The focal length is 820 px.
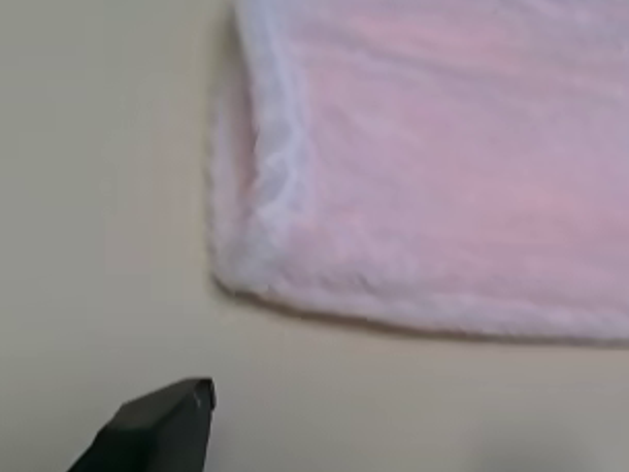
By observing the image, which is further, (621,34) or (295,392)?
(621,34)

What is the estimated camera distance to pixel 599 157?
0.218 meters

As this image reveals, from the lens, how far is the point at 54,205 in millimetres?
190

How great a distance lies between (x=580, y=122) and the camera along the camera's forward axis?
222mm

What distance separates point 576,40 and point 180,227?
13.1 centimetres

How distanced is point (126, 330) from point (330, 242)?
4.8 cm

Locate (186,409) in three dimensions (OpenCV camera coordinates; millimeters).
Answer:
(-17, 23, 107)

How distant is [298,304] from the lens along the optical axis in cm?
17.6

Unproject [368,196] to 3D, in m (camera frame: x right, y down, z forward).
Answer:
(0.011, -0.008, 0.174)

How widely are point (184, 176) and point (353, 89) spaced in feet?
0.155

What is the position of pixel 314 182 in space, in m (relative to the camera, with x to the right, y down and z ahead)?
(0.000, -0.011, 0.168)

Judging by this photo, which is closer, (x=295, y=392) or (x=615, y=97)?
(x=295, y=392)

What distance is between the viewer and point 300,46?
18.8 cm

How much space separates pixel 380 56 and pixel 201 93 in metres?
0.050

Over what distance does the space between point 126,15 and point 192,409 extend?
0.151m

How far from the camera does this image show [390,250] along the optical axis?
173 millimetres

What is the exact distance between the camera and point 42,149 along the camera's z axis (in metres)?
0.199

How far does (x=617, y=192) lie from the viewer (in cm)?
21.5

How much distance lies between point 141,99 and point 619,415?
0.465ft

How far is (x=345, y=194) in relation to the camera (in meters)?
0.171
